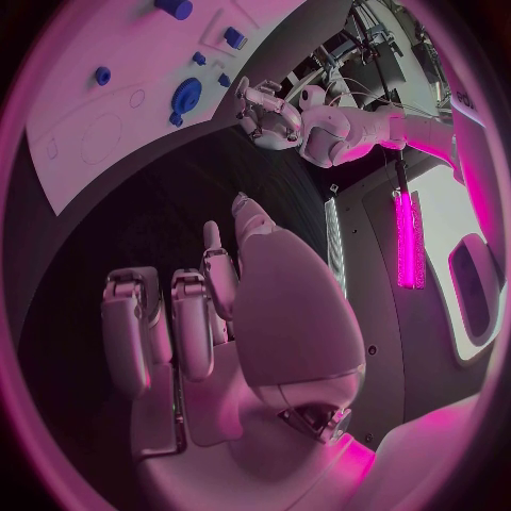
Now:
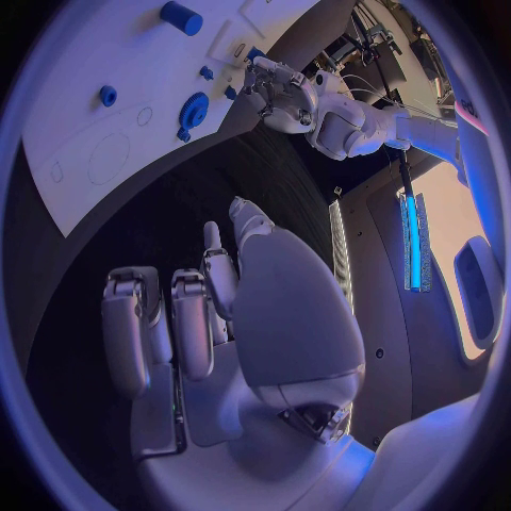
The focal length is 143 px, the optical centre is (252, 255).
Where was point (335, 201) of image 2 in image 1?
[331, 199]
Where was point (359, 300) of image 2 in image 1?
[353, 297]
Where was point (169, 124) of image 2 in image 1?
[162, 107]
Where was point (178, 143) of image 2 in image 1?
[170, 127]
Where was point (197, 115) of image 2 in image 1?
[189, 100]
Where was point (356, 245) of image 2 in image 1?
[350, 242]
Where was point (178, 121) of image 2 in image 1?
[170, 106]
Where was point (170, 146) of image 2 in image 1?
[163, 130]
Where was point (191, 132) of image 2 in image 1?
[183, 117]
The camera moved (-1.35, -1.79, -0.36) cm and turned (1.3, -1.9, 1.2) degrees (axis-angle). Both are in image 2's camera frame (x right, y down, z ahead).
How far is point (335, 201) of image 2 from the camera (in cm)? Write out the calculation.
Match in image 1: (331, 199)
Lens distortion: too large to triangulate
Depth ≈ 255.2 cm
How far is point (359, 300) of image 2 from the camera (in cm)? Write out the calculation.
Match in image 1: (353, 297)
Lens distortion: too large to triangulate
Depth ≈ 123.9 cm
